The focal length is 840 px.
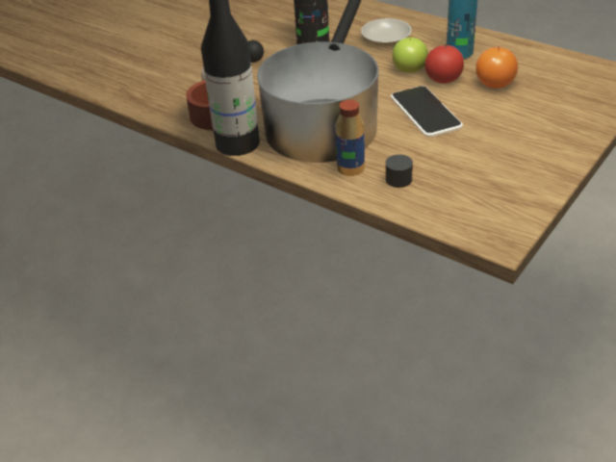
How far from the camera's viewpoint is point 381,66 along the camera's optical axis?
1604mm

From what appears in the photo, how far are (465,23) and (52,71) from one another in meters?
0.809

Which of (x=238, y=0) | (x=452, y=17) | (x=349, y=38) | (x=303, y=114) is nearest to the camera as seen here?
(x=303, y=114)

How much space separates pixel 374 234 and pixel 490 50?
104.1 cm

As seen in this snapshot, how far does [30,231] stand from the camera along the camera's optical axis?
2.573 m

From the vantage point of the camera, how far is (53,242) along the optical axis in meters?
2.528

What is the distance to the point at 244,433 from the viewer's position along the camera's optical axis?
6.437ft

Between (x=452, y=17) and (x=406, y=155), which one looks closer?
(x=406, y=155)

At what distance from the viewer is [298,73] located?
4.862ft

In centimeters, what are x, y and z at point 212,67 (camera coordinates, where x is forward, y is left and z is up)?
(130.5, 14.9, 25.4)

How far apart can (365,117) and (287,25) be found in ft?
1.590

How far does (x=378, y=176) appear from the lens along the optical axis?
52.85 inches

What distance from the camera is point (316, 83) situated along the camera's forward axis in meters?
1.501

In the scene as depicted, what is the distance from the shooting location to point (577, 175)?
4.316ft

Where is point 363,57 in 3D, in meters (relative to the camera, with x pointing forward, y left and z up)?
(1.425, -0.094, 0.295)

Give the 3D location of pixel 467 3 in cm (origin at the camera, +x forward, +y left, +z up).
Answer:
(152.7, -29.0, 41.5)

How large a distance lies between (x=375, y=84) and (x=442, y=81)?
21.7 centimetres

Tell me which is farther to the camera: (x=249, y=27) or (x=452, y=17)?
(x=249, y=27)

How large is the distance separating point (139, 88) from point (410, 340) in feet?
3.210

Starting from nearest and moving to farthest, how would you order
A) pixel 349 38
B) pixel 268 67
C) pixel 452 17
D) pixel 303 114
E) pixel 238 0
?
pixel 303 114, pixel 268 67, pixel 452 17, pixel 349 38, pixel 238 0

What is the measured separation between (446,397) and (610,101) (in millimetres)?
850

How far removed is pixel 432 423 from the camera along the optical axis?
1953mm
